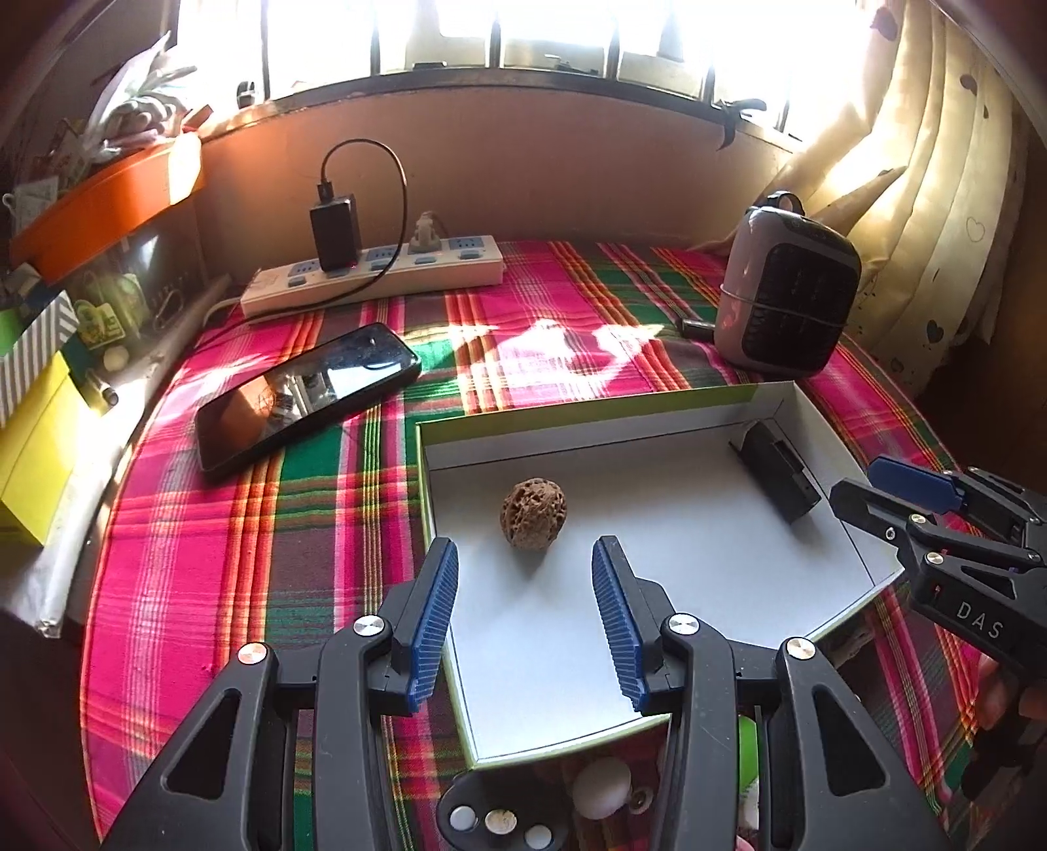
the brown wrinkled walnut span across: 27 mm
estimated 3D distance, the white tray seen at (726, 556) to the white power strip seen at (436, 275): 312 mm
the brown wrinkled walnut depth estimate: 162 mm
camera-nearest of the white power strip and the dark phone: the dark phone
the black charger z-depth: 296 mm
